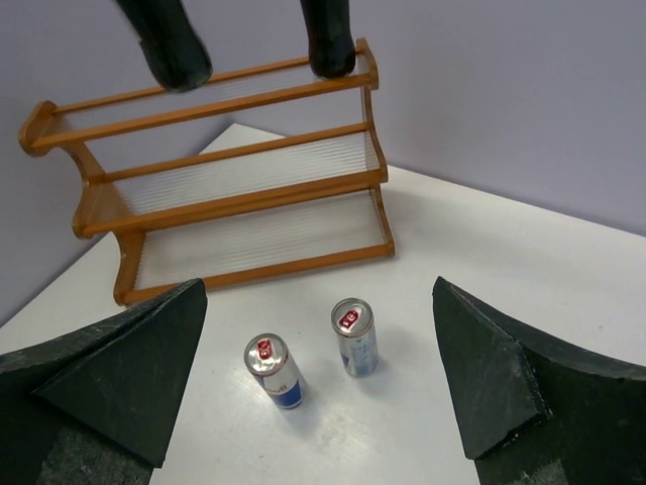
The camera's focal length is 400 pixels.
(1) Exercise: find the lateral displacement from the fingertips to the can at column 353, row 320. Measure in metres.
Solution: right 0.031 m
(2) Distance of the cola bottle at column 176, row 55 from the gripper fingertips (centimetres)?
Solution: around 35.0 cm
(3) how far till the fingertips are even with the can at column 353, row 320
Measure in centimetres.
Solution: around 15.1 cm
